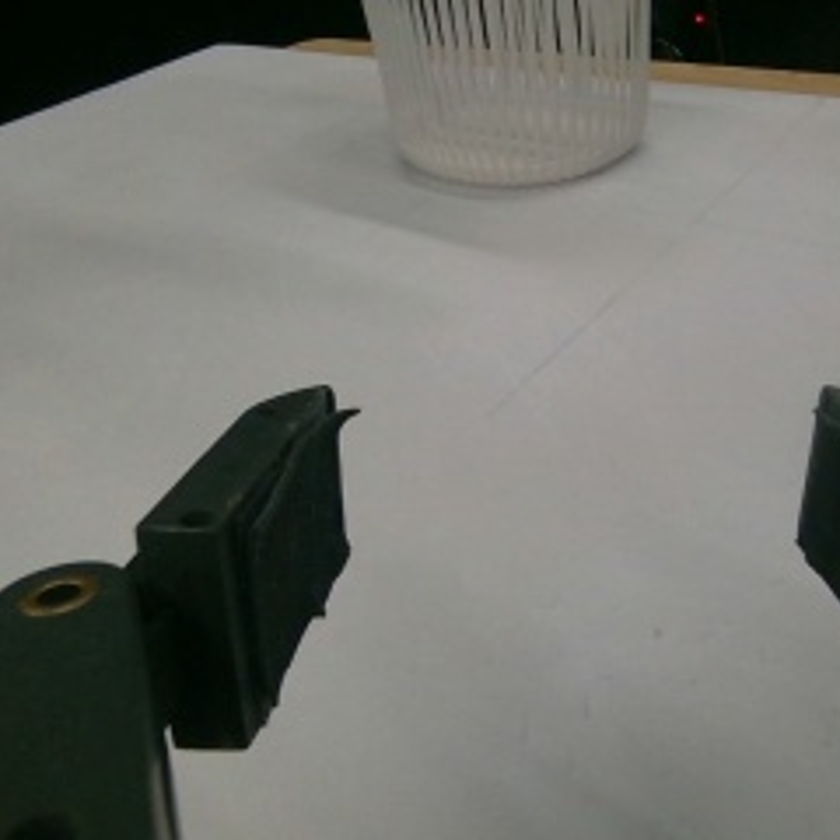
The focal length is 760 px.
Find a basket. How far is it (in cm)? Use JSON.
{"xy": [509, 89], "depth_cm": 30.3}
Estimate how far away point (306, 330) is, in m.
0.269
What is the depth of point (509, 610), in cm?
17.0
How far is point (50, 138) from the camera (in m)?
0.483
